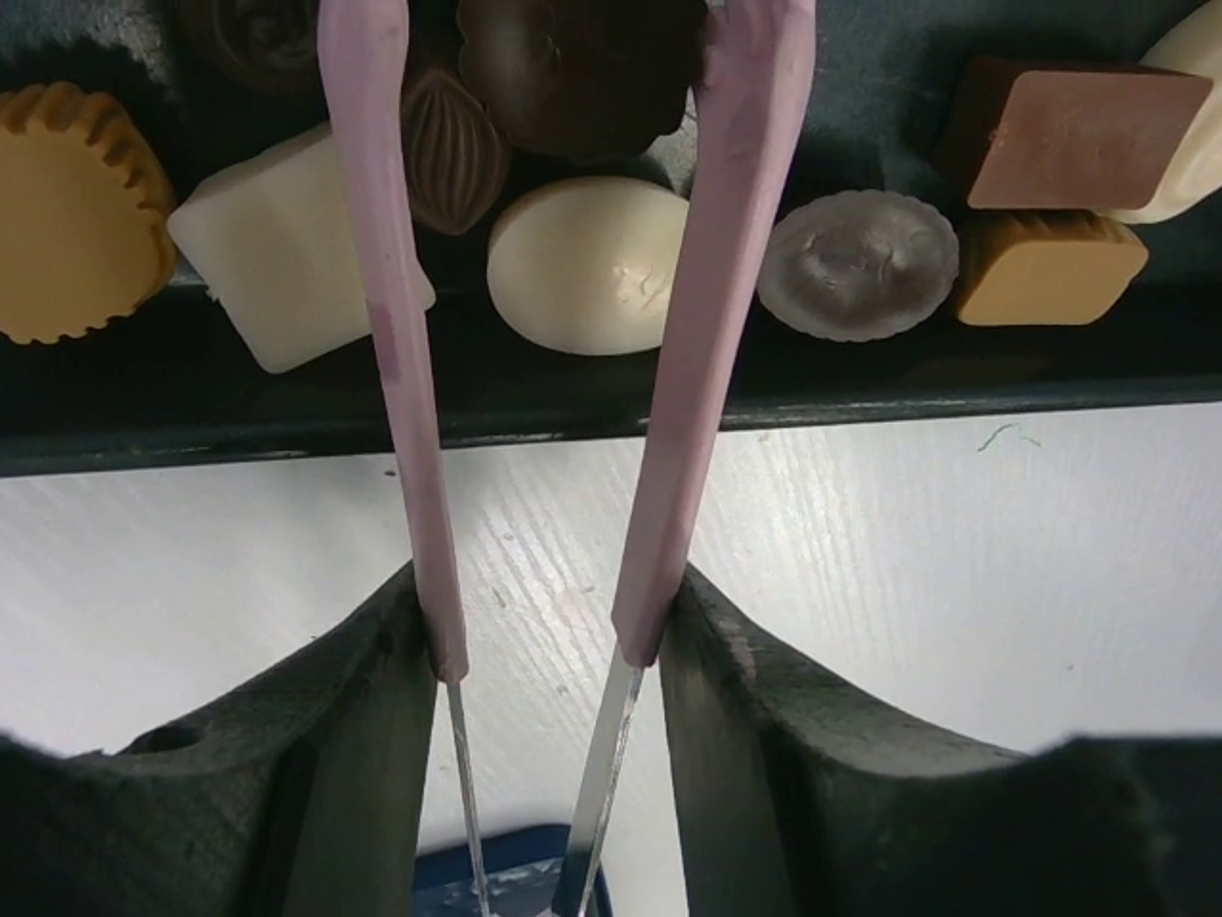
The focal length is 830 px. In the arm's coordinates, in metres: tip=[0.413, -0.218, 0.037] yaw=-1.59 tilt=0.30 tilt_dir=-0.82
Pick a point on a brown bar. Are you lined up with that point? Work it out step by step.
Brown bar: pixel (1066, 132)
Where the gripper would land: (522, 479)
Gap right in the picture ≈ 0.083 m
Gap up in the picture ≈ 0.069 m
Picture right, in the arm's axes = (cos(yaw), sin(yaw)) = (cos(-1.59), sin(-1.59)) = (-0.019, -1.000)
Picture up, in the arm's axes = (-sin(yaw), cos(yaw)) = (1.000, -0.019)
Move = gap right × picture right + gap up × picture up = 0.083 × (-0.019, -1.000) + 0.069 × (1.000, -0.019) = (0.067, -0.084) m
New position = tip + move = (0.413, -0.218) + (0.067, -0.084) = (0.480, -0.302) m
Length of the move = √(0.067² + (-0.084)²) = 0.107 m
Lined up (within 0.02 m)? 0.107 ≥ 0.02, so no
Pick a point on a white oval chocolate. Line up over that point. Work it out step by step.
White oval chocolate: pixel (589, 234)
Where the gripper would land: (522, 479)
Gap right in the picture ≈ 0.007 m
Gap up in the picture ≈ 0.060 m
Picture right, in the arm's axes = (cos(yaw), sin(yaw)) = (cos(-1.59), sin(-1.59)) = (-0.019, -1.000)
Picture up, in the arm's axes = (-sin(yaw), cos(yaw)) = (1.000, -0.019)
Move = gap right × picture right + gap up × picture up = 0.007 × (-0.019, -1.000) + 0.060 × (1.000, -0.019) = (0.060, -0.008) m
New position = tip + move = (0.413, -0.218) + (0.060, -0.008) = (0.473, -0.226) m
Length of the move = √(0.060² + (-0.008)²) = 0.061 m
Lined up already (within 0.02 m)? 0.061 ≥ 0.02, so no
